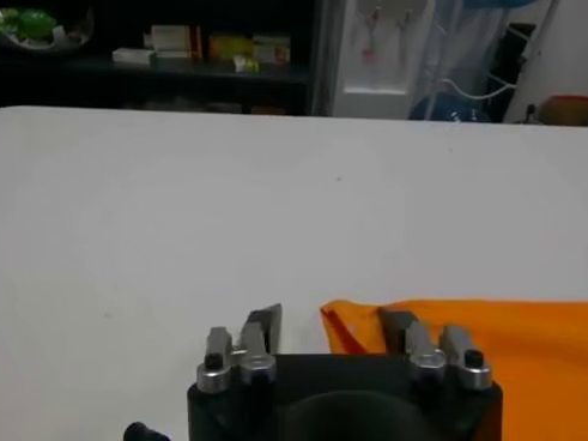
What's the camera's distance to the spot at column 535, row 336? Answer in cm. Roughly is fine.
Close to 22 cm.

What's the distance to the spot at column 242, row 247 from the camera position? Answer in cm. Roughly is fine.
I'd say 27 cm.

Which of these two is further from the camera: the spot at column 59, row 28, the spot at column 111, row 175?
The spot at column 59, row 28, I'd say.

